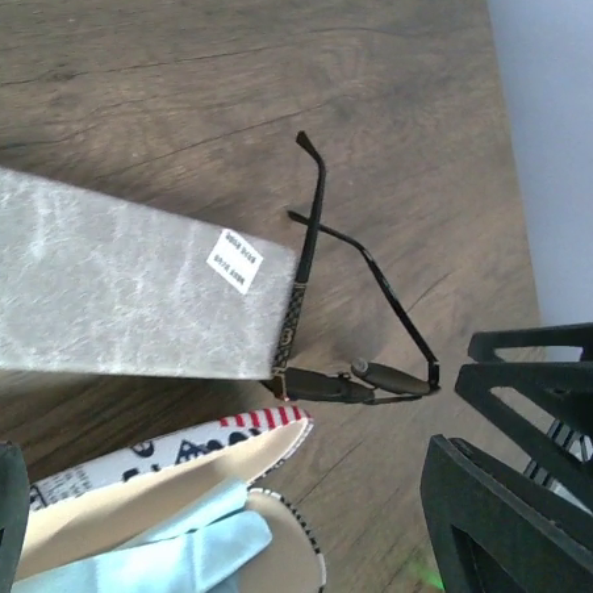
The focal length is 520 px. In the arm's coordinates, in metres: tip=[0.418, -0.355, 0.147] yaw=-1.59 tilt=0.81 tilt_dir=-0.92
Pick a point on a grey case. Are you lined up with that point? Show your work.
Grey case: at (42, 276)
Going straight down, the gripper lands at: (3, 381)
Gap right in the image ~ 0.002 m
Gap up in the image ~ 0.039 m
Image right, in the arm's axes = (cos(yaw), sin(yaw)) = (cos(-1.59), sin(-1.59)) = (-0.019, -1.000)
Image up, in the arm's axes = (-sin(yaw), cos(yaw)) = (1.000, -0.019)
Move = gap right * image right + gap up * image up = 0.002 * (-0.019, -1.000) + 0.039 * (1.000, -0.019) = (0.039, -0.003) m
Goal = tip + move = (0.418, -0.355) + (0.039, -0.003) = (0.457, -0.358) m
Length of the move = sqrt(0.039**2 + (-0.003)**2) = 0.039 m
Lined up (within 0.02 m)? 0.039 >= 0.02, so no
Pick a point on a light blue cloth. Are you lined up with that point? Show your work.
Light blue cloth: at (195, 552)
Going straight down, the gripper lands at: (3, 381)
Gap right in the image ~ 0.078 m
Gap up in the image ~ -0.084 m
Image right, in the arm's axes = (cos(yaw), sin(yaw)) = (cos(-1.59), sin(-1.59)) = (-0.019, -1.000)
Image up, in the arm's axes = (-sin(yaw), cos(yaw)) = (1.000, -0.019)
Move = gap right * image right + gap up * image up = 0.078 * (-0.019, -1.000) + (-0.084) * (1.000, -0.019) = (-0.085, -0.076) m
Goal = tip + move = (0.418, -0.355) + (-0.085, -0.076) = (0.333, -0.431) m
Length of the move = sqrt((-0.085)**2 + (-0.076)**2) = 0.114 m
Lined up (within 0.02 m)? 0.114 >= 0.02, so no
